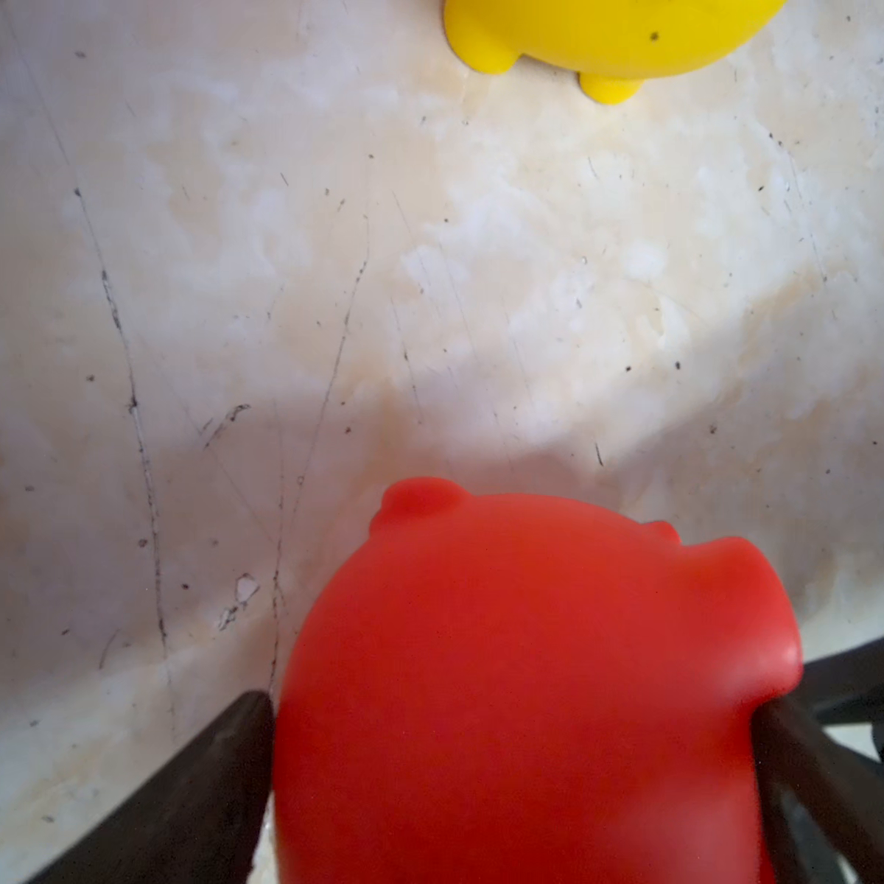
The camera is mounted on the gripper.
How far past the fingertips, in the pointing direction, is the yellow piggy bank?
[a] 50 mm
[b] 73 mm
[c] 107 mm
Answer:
[c]
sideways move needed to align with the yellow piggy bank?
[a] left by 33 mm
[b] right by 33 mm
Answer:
[b]
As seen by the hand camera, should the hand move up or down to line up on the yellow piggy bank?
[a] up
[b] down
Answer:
[a]
